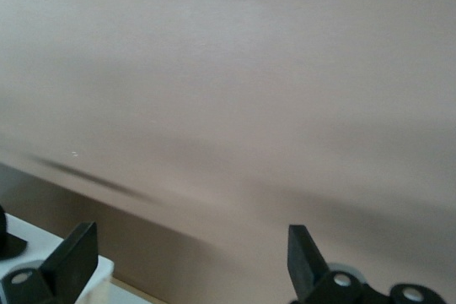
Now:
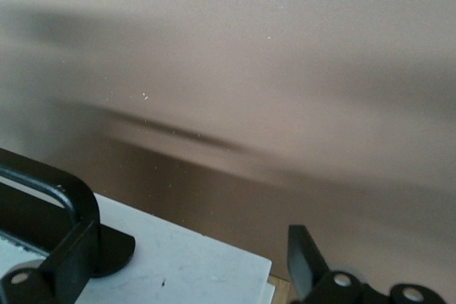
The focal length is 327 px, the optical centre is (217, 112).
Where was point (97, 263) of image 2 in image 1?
[3, 258]
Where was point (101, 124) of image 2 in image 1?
[43, 172]
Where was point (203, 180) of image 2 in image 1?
[113, 218]
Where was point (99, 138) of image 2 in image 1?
[41, 183]
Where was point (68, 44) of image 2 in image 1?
[24, 111]
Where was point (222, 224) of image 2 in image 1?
[126, 253]
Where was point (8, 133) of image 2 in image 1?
out of view
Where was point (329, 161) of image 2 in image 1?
[194, 207]
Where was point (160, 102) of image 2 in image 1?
[85, 158]
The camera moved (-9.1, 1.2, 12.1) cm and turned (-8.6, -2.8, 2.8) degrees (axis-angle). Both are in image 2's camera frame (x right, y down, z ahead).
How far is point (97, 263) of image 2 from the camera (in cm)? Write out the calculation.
In image 1: (3, 258)
Lens distortion: small
Without the rotation = (3, 258) rotated by (8.6, 2.8, -2.8) degrees = (41, 208)
Shift in x = 41 - 97 = -56 px
Pixels from centre = 41 - 217 = -176 px
Depth = (focal length × move right - pixels from centre × move ahead) / shift = (327 × (-9.1) - (-176) × 12.1) / (-56) = (-2975.7 - (-2129.6)) / (-56) = -846.1 / (-56) = 15.1 cm
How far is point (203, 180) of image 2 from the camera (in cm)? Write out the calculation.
In image 1: (113, 218)
Lens distortion: small
Without the rotation = (113, 218) rotated by (8.6, 2.8, -2.8) degrees = (138, 169)
Shift in x = 138 - 203 = -65 px
Pixels from centre = 138 - 217 = -79 px
Depth = (focal length × move right - pixels from centre × move ahead) / shift = (327 × (-9.1) - (-79) × 12.1) / (-65) = (-2975.7 - (-955.9)) / (-65) = -2019.8 / (-65) = 31.1 cm
